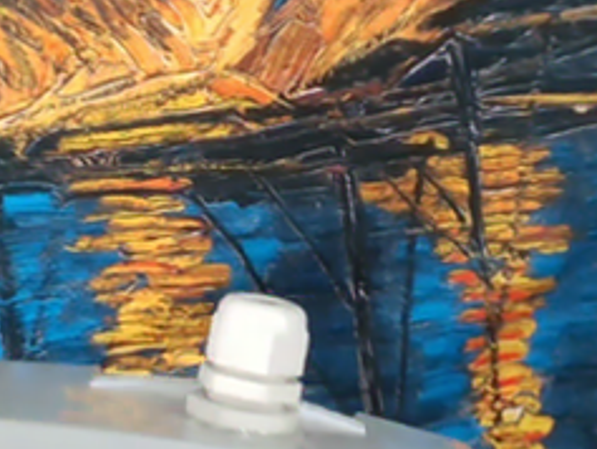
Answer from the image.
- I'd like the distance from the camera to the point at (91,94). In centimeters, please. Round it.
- Looks like 46 centimeters.
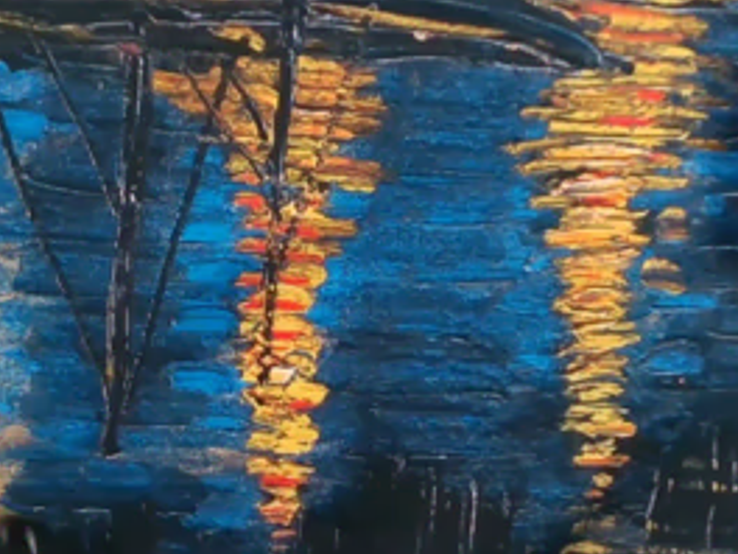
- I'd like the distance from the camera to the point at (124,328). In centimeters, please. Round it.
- Looks like 45 centimeters.
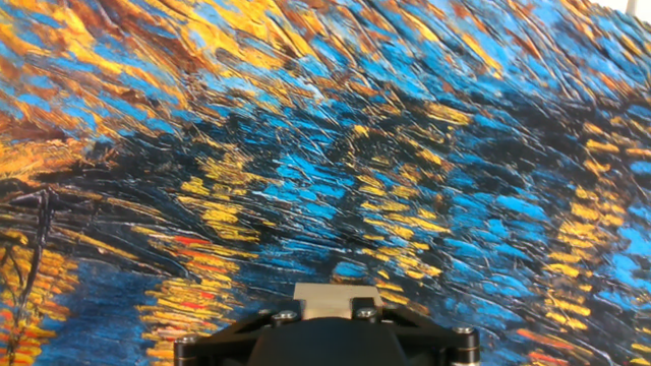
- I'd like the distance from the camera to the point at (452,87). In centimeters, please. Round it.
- Looks like 34 centimeters.
